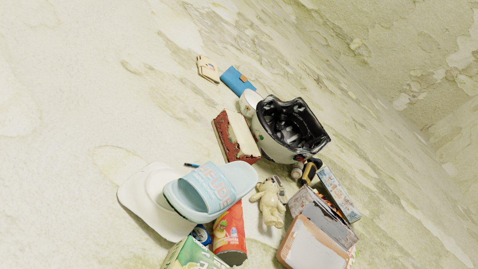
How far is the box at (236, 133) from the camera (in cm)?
96.4
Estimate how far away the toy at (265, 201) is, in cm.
87.9
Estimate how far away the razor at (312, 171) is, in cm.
113.2
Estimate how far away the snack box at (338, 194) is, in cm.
110.4
